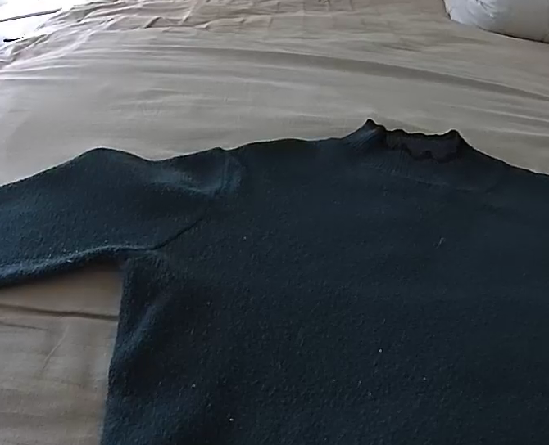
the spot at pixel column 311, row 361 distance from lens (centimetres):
26.2
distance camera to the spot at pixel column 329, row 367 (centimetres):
25.9
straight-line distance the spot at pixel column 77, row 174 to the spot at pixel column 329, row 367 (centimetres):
27.9
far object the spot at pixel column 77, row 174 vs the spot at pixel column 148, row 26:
spot at pixel column 148, row 26
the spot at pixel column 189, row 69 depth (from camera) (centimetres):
69.7
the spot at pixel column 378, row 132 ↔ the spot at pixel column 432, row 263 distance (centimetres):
18.4
